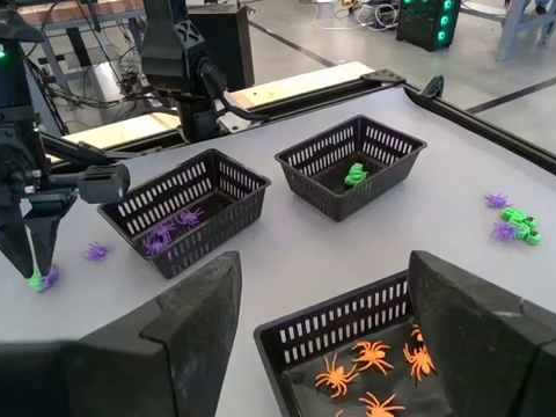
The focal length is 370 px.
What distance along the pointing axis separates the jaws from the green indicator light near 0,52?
Approx. 0.172 metres.

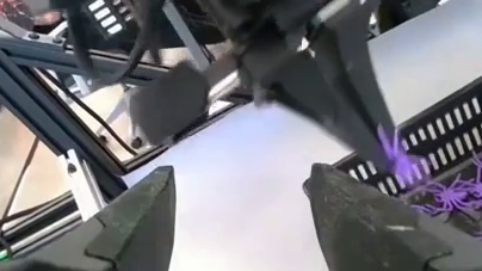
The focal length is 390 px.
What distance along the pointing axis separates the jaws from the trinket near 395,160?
Approx. 0.086 metres.

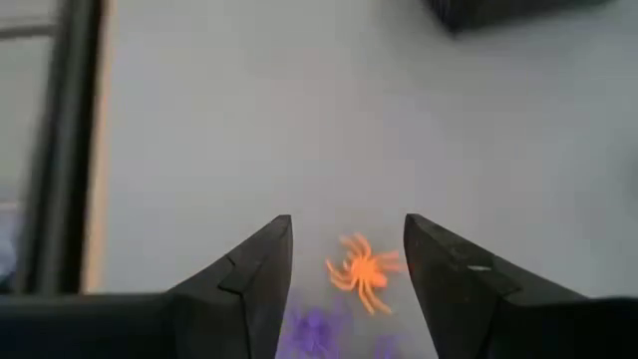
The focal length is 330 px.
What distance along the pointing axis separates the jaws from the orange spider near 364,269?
Approx. 0.027 metres.

